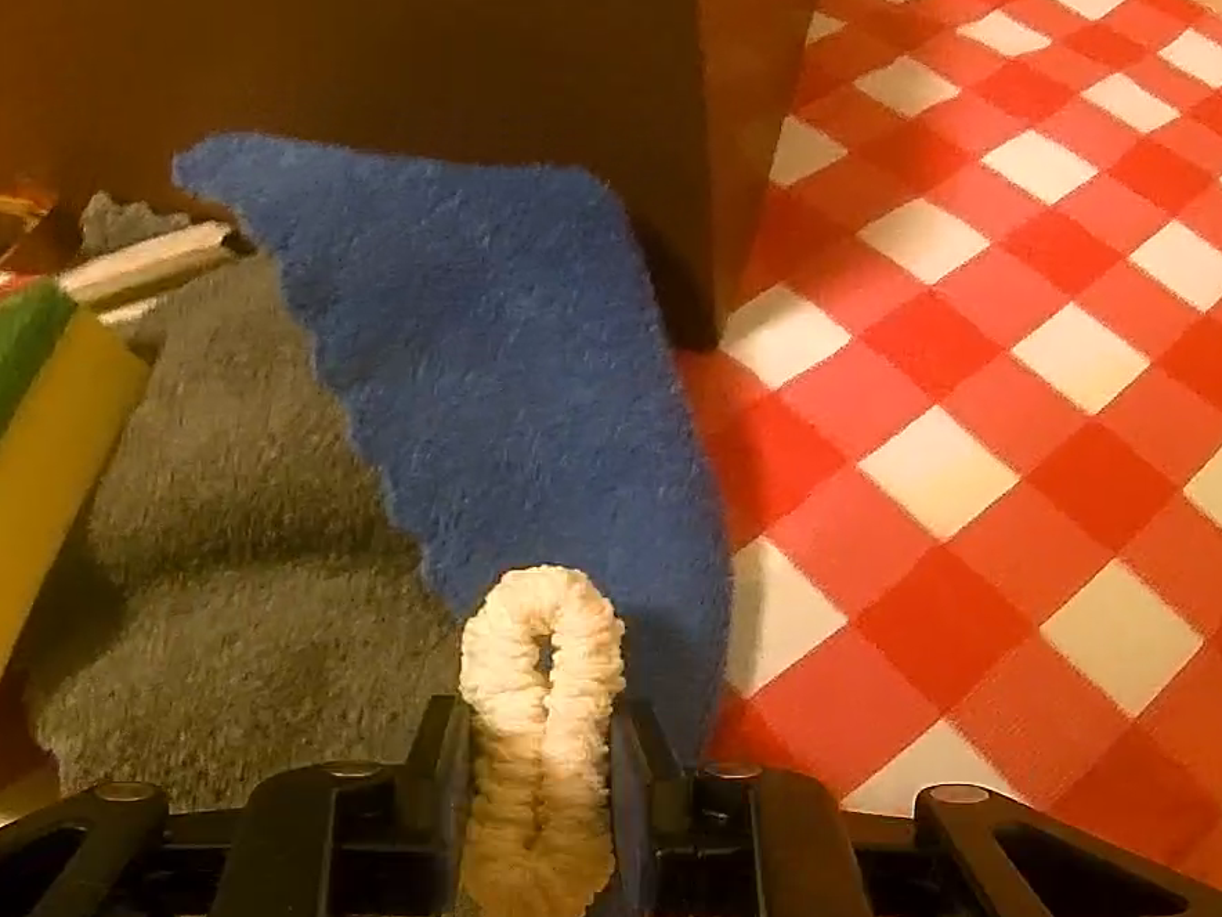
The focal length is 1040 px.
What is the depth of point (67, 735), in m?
0.185
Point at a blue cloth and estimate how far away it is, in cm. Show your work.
Location: (502, 338)
Opposite edges: (377, 156), (716, 705)
Size in the image = sqrt((716 - 377)**2 + (705 - 156)**2) = 645 px
Physical size ~ 12.2 cm
Depth = focal length * physical size / size in the image = 1040 * 12.2 / 645 = 19.7 cm
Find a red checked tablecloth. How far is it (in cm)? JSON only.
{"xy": [1166, 379], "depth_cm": 21.9}
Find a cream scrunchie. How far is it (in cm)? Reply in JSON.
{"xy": [543, 739], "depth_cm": 13.1}
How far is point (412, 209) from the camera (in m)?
0.188
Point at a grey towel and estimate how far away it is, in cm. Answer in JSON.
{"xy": [253, 545], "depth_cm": 19.9}
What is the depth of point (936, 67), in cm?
30.7
